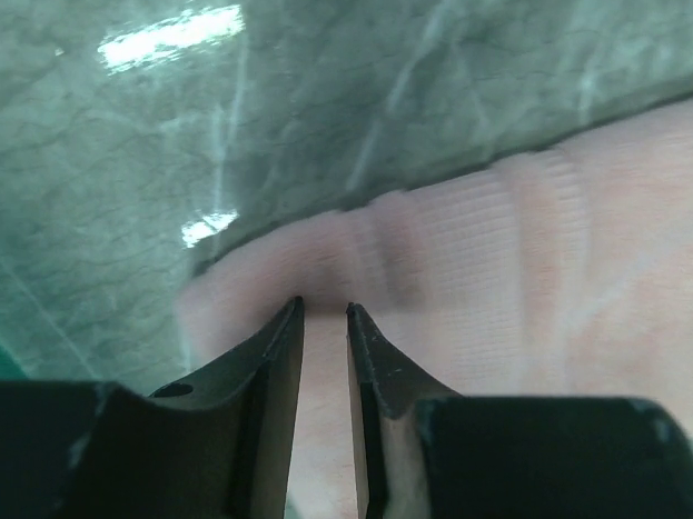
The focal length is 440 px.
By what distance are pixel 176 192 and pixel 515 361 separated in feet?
0.497

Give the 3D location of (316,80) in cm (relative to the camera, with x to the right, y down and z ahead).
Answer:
(-0.9, -5.5, 13.4)

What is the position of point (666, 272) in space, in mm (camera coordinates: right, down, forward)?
(130, 5, 176)

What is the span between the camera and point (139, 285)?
6.27 inches

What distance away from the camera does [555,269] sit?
16.6 centimetres

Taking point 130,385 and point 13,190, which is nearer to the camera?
point 13,190

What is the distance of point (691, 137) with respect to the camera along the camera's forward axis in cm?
14.8

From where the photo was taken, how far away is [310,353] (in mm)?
174

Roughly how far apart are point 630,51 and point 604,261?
0.074m

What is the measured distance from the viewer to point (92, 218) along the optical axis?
146 millimetres

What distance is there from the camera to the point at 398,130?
0.471 ft

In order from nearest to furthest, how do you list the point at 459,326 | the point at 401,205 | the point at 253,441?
the point at 253,441
the point at 401,205
the point at 459,326

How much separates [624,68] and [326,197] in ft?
0.350

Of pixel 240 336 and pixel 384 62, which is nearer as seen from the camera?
pixel 384 62

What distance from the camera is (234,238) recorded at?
15.5cm

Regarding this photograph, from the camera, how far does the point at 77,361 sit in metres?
0.172

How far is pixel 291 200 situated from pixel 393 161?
0.037m

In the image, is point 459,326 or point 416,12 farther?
point 459,326

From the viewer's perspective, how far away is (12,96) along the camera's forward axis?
0.126 m

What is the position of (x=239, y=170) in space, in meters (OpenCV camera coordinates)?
(-0.035, -0.029, 0.144)

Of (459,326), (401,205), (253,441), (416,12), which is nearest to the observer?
(253,441)

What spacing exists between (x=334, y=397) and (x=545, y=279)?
9.8cm

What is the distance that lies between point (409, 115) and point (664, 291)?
13.3 cm
